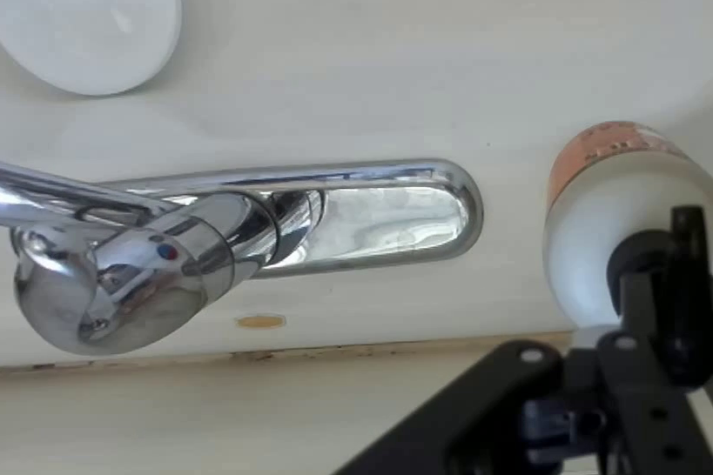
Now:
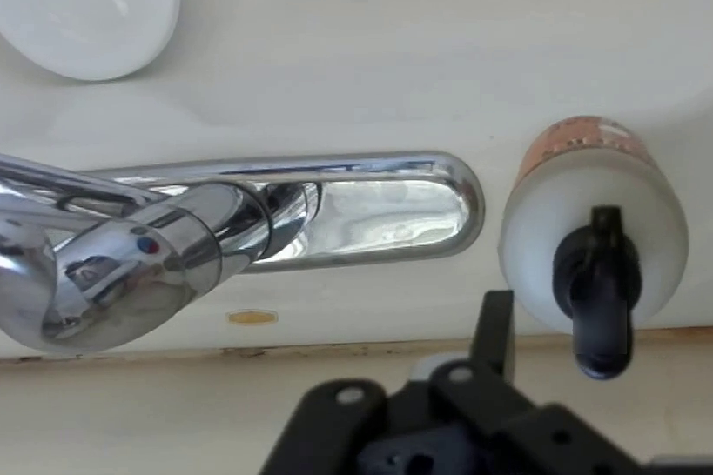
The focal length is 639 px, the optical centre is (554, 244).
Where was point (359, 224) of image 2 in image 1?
[363, 230]
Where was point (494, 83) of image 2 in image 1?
[487, 92]
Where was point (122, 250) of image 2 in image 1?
[143, 257]
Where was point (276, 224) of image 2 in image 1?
[283, 231]
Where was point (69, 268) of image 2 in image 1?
[97, 274]
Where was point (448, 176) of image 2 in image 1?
[448, 182]
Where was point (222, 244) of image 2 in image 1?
[234, 249]
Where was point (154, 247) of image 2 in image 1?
[173, 253]
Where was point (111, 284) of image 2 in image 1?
[134, 289]
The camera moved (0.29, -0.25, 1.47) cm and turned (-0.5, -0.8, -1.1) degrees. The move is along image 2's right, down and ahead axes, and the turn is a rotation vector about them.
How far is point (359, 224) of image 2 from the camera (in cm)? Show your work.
Match in image 1: (363, 230)
Lens distortion: small
With the camera's turn undone = (363, 230) rotated by (0.5, 0.8, 1.1) degrees = (373, 221)
Disparity in x = 373 - 359 = 14 px
Pixels from centre = 373 - 554 = -181 px
Depth = (focal length · move right - pixels from centre · move ahead) / disparity = (639 · 0.29 - (-181) · 1.47) / 14 = (185.31 - (-266.07)) / 14 = 451.38 / 14 = 32.2 cm
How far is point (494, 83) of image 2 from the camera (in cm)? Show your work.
Match in image 1: (487, 92)
Lens distortion: small
With the camera's turn undone = (487, 92) rotated by (0.5, 0.8, 1.1) degrees = (499, 85)
Disparity in x = 499 - 494 = 5 px, too small to triangulate
Depth ≈ 49.4 cm
